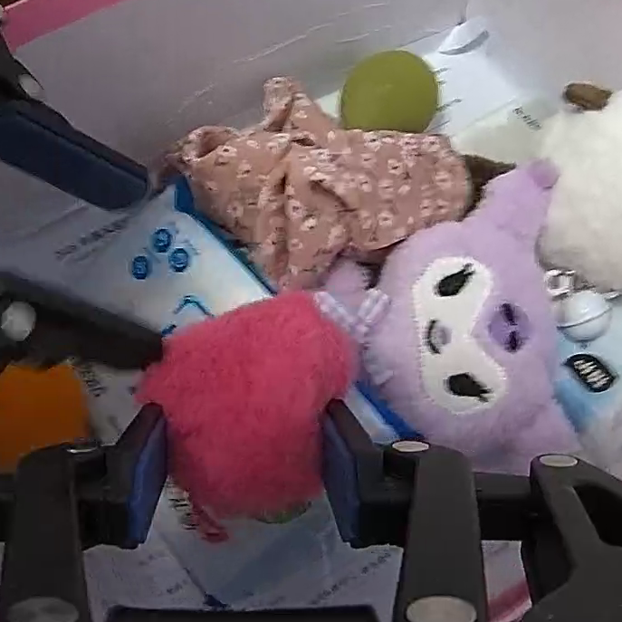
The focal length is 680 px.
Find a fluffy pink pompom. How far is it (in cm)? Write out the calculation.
Position in the image: (245, 382)
Opposite edges: (222, 316), (302, 502)
Size in the image = sqrt((302 - 222)^2 + (502 - 316)^2) = 202 px
Physical size ≈ 4.4 cm
Depth = focal length * physical size / size in the image = 680 * 4.4 / 202 = 14.8 cm
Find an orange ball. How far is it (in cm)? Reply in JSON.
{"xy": [29, 410], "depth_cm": 20.6}
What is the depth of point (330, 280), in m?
0.22
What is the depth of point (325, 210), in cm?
20.3
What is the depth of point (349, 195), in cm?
19.7
